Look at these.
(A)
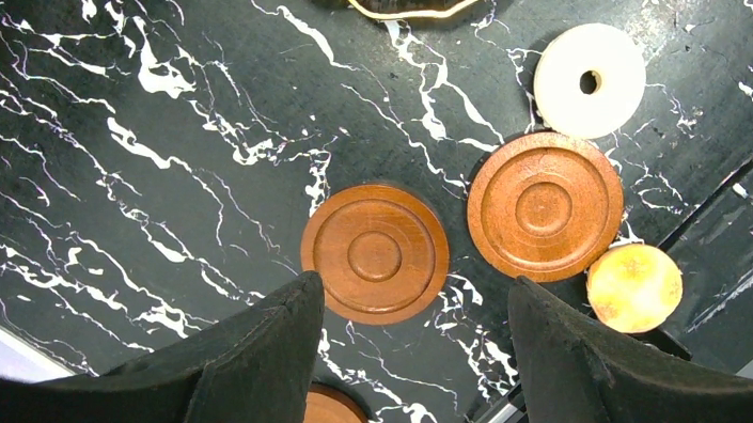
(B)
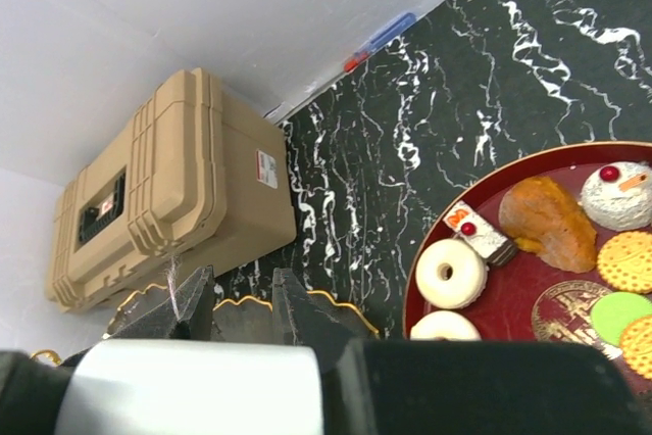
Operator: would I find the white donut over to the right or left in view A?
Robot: right
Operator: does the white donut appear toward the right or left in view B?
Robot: right
